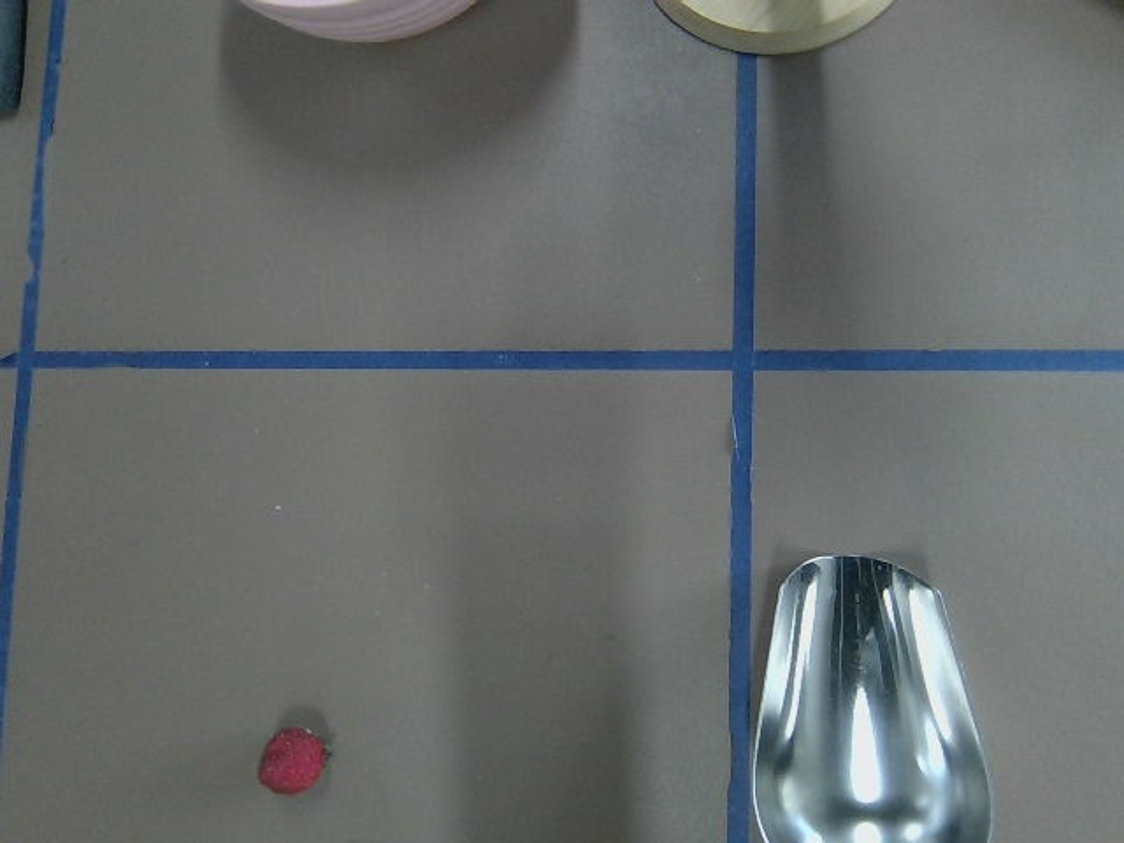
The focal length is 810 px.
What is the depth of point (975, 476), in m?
0.381
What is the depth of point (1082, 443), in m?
0.375
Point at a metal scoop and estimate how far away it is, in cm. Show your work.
Location: (868, 754)
Opposite edges: (763, 699), (966, 699)
Span in pixels = 966 - 763 = 203 px
Physical span ≈ 8.8 cm
Depth = focal length × physical span / span in pixels = 810 × 8.8 / 203 = 35.1 cm
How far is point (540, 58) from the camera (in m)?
0.430
